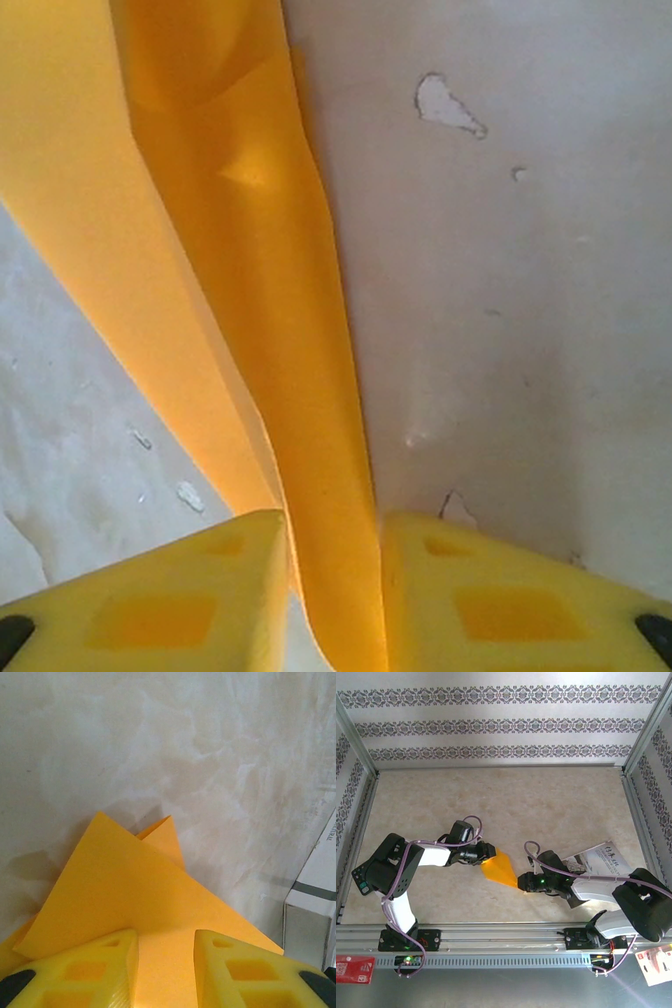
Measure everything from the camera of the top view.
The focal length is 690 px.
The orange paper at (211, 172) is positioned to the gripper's left.
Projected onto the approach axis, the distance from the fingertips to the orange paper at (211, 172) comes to 40 mm.
